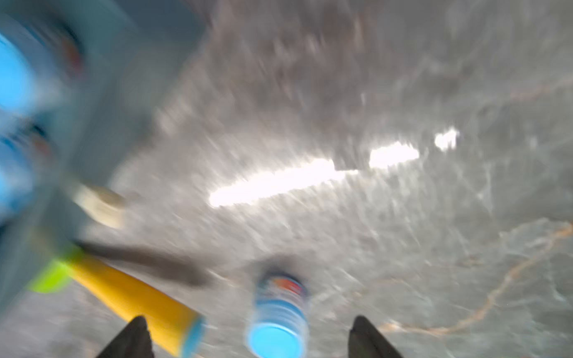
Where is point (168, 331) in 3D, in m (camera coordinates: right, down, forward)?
(-0.068, 0.082, 0.152)

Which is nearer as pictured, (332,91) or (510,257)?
(332,91)

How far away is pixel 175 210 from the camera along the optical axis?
0.543ft

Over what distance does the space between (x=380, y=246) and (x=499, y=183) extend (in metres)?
0.058

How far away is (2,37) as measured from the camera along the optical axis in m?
0.091

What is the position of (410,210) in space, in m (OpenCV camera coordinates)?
(0.060, 0.014, 0.150)

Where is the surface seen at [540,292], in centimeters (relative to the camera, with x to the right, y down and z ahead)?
(12.7, 5.4, 16.4)

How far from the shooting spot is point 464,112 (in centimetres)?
12.8

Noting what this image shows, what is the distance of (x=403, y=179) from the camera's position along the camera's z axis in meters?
0.143

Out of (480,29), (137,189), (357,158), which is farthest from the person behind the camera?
(137,189)

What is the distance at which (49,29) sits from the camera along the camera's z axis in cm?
11.1

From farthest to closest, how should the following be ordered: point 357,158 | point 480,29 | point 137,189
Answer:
point 137,189 > point 357,158 > point 480,29

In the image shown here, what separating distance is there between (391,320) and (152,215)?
16.2cm

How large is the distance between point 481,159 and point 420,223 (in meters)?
0.038

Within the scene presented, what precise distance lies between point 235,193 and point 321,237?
2.11 inches

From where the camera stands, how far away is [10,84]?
97 mm

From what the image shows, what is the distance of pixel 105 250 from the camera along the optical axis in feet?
0.616

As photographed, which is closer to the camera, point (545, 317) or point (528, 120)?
point (528, 120)

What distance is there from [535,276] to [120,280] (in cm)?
23.3

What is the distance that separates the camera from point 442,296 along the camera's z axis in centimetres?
17.3

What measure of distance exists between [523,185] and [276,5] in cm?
12.9

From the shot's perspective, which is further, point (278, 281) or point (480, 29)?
point (278, 281)

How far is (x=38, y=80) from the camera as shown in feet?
0.335
